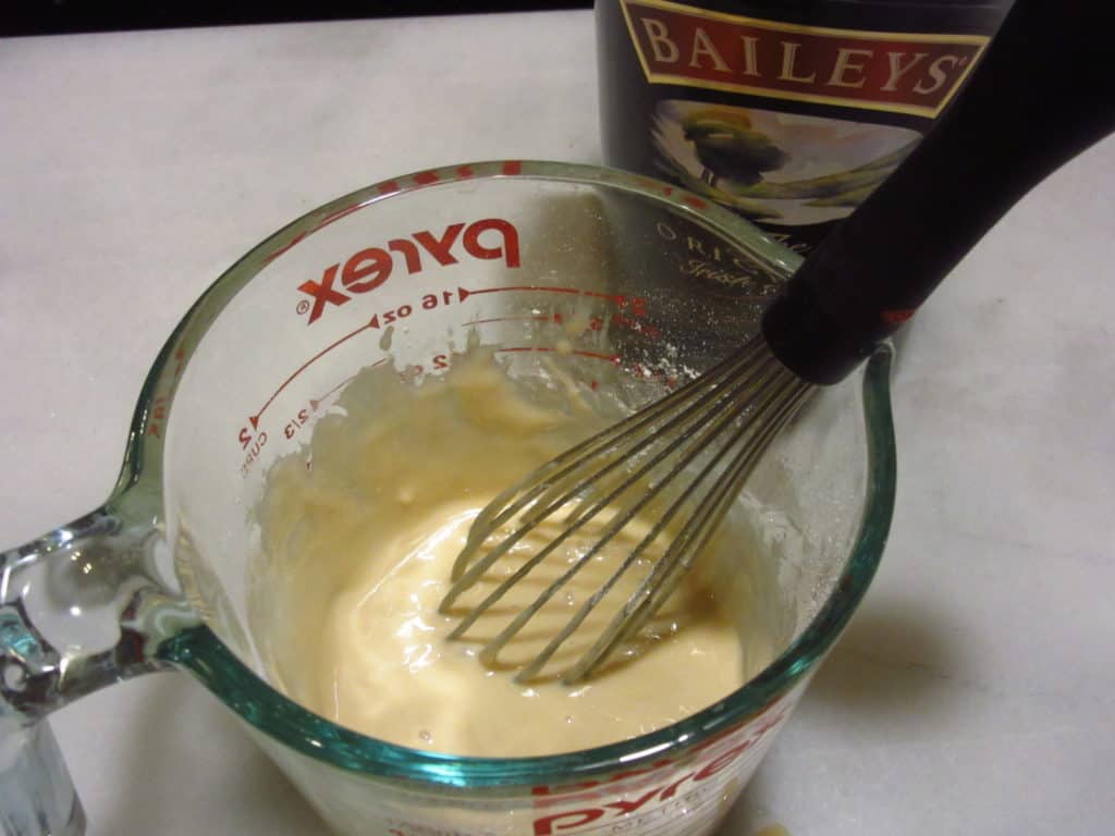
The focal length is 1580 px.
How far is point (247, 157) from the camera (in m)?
0.421
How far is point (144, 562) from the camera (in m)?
0.246
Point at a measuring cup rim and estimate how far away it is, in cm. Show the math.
Pixel: (529, 769)
Opposite edges: (118, 490), (892, 506)
Apparent size = √((892 - 118)² + (506 - 490)²) = 774 px
Physical size ≈ 11.8 cm
Depth = focal length · physical size / apparent size = 1580 · 11.8 / 774 = 24.1 cm
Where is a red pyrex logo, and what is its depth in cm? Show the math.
Pixel: (414, 260)
Opposite edges: (303, 291), (514, 229)
Apparent size = √((514 - 303)² + (291 - 229)²) = 220 px
Physical size ≈ 4.4 cm
Depth = focal length · physical size / apparent size = 1580 · 4.4 / 220 = 31.6 cm
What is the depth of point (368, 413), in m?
0.333
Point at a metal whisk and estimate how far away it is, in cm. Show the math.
Pixel: (629, 488)
Opposite edges: (452, 635), (786, 370)
Apparent size = √((786 - 452)² + (635 - 370)²) = 426 px
Physical size ≈ 8.2 cm
Depth = focal length · physical size / apparent size = 1580 · 8.2 / 426 = 30.4 cm
